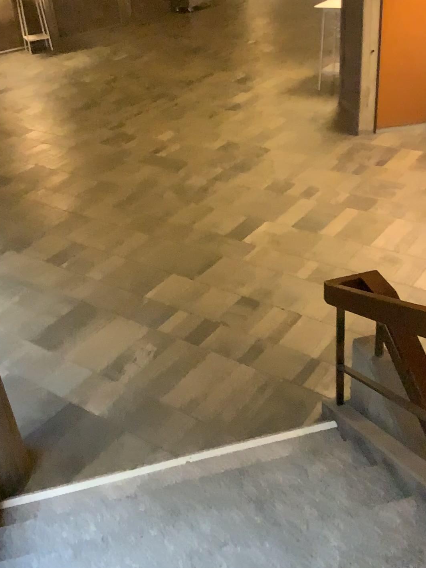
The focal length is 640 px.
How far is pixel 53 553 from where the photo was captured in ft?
9.33

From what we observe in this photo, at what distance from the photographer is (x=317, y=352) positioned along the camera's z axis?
4488mm

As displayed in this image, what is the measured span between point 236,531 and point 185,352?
2.03 meters

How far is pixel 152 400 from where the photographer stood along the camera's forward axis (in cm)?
425

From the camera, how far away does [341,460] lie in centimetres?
322

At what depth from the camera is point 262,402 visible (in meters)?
4.10

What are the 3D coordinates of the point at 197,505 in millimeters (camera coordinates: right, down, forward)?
(-75, 1059, 3057)

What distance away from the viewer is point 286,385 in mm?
4226

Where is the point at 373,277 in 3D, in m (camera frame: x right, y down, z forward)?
(0.84, -0.03, 3.30)

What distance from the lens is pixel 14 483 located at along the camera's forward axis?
353 cm

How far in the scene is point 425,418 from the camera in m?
3.06

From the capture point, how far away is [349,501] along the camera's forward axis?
110 inches

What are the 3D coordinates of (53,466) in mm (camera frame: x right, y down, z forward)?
(-939, 1073, 3762)
